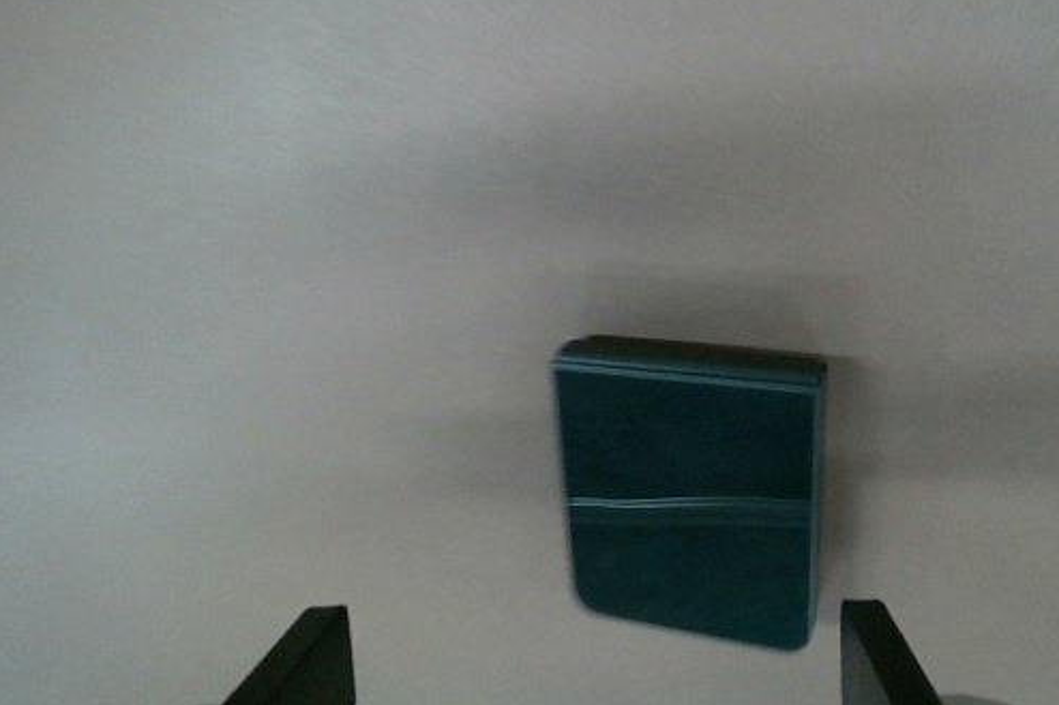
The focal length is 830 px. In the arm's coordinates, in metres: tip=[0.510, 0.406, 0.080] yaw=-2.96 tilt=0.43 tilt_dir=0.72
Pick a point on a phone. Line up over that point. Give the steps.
Phone: pixel (689, 498)
Spot straight below the gripper: (682, 490)
Gap right in the image ≈ 0.002 m
Gap up in the image ≈ -0.002 m
Image right, in the arm's axes = (cos(yaw), sin(yaw)) = (cos(-2.96), sin(-2.96)) = (-0.984, -0.181)
Image up, in the arm's axes = (-sin(yaw), cos(yaw)) = (0.181, -0.984)
Move = gap right × image right + gap up × image up = 0.002 × (-0.984, -0.181) + (-0.002) × (0.181, -0.984) = (-0.002, 0.002) m
New position = tip + move = (0.510, 0.406) + (-0.002, 0.002) = (0.508, 0.408) m
Distance to move = √((-0.002)² + 0.002²) = 0.003 m
Lined up before moving (within 0.02 m)? 0.003 < 0.02, so yes
